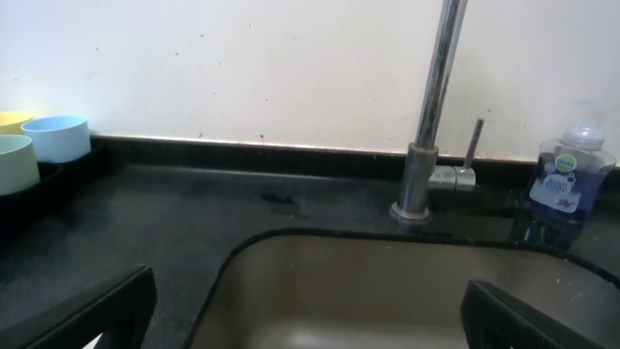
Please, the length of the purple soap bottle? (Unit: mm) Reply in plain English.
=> Around 135 millimetres long.
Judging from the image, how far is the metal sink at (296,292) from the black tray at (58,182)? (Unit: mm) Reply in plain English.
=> roughly 347 millimetres
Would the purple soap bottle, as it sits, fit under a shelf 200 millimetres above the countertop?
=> yes
